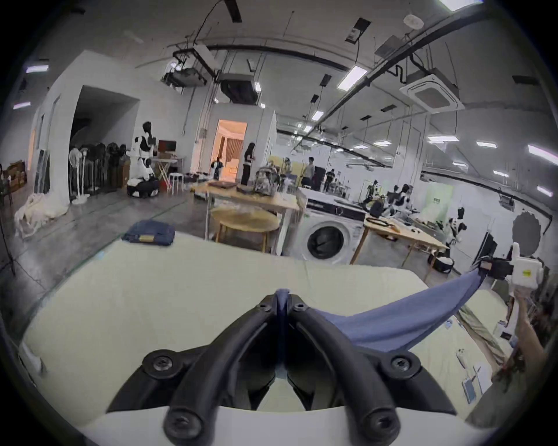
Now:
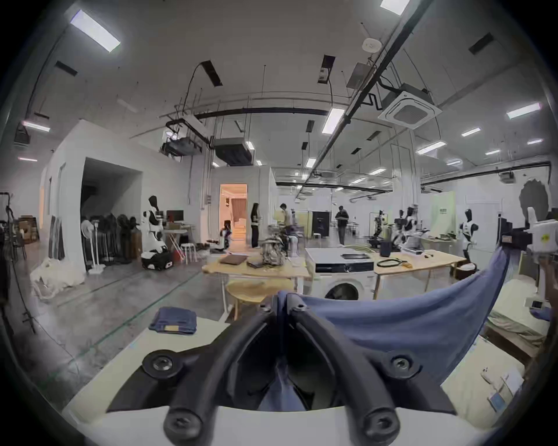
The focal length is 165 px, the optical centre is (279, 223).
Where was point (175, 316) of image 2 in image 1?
[152, 228]
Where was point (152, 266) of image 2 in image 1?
[137, 193]
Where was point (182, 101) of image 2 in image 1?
[194, 33]
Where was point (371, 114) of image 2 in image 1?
[393, 85]
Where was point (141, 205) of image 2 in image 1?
[133, 133]
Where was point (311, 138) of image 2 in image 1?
[324, 92]
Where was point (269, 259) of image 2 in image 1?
[261, 187]
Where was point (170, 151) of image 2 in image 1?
[172, 81]
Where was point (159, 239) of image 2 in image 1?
[147, 166]
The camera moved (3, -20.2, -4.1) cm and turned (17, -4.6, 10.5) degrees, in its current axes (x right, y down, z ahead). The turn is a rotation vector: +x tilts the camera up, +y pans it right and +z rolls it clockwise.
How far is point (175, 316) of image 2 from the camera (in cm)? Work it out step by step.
In image 1: (152, 228)
Lens distortion: too large to triangulate
Estimated depth ≈ 78.6 cm
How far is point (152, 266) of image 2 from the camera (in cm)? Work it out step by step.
In image 1: (137, 193)
Lens distortion: too large to triangulate
Estimated depth ≈ 270.0 cm
